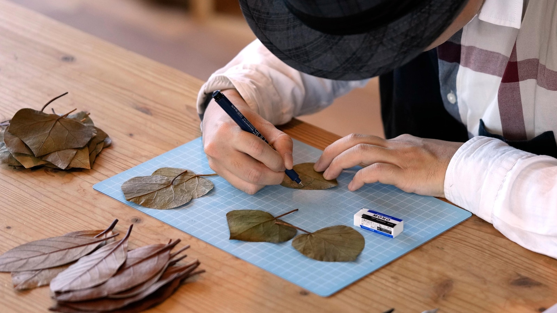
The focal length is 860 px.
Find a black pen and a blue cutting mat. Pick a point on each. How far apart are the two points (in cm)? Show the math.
Black pen: at (246, 126), depth ≈ 98.9 cm
Blue cutting mat: at (307, 218), depth ≈ 93.0 cm
Offset across the image ≈ 12.3 cm
Depth offset = 98.9 - 93.0 = 5.9 cm
Straight-line distance = √(offset across the image² + depth offset²) = √(12.3² + 5.9²) = 13.6 cm
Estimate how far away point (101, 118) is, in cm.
111.4
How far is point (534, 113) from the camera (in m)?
1.072
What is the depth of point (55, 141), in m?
1.011
